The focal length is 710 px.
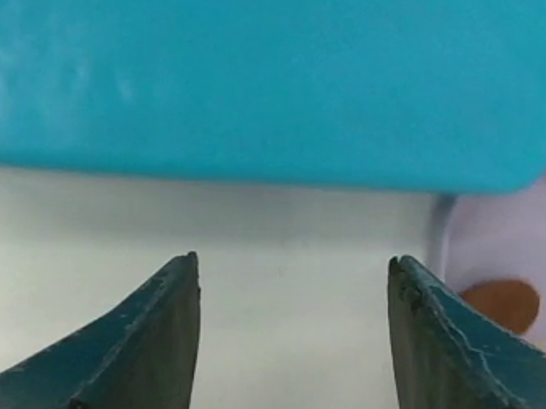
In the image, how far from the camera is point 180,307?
123 millimetres

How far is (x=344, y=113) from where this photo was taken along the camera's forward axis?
7.21 inches

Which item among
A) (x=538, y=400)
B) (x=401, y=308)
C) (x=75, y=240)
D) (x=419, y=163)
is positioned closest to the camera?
(x=538, y=400)

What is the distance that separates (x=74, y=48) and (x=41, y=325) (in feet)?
0.32

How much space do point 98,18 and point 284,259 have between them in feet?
0.37

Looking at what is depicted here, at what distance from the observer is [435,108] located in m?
0.19

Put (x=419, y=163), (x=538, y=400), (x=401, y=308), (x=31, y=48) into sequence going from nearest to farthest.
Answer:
(x=538, y=400)
(x=401, y=308)
(x=31, y=48)
(x=419, y=163)

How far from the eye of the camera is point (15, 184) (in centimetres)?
21.6

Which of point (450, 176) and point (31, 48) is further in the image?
point (450, 176)

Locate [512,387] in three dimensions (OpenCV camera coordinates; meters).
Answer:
(0.027, 0.021, 0.079)

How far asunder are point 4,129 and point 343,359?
14.7 centimetres

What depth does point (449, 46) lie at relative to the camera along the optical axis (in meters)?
0.19

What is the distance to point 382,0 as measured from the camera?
0.19m

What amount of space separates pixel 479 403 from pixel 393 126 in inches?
4.74

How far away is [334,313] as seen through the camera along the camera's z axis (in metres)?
0.25

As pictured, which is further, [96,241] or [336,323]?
[336,323]

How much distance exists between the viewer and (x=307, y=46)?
18.0 centimetres

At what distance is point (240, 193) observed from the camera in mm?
240

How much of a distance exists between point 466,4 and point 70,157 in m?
0.12

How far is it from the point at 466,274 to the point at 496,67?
0.10 meters

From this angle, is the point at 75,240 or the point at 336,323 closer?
the point at 75,240

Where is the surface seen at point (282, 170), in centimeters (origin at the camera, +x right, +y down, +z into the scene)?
(0.3, -0.9, 18.0)

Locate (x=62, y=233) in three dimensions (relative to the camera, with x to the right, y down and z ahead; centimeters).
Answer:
(-6.5, 0.9, 22.1)
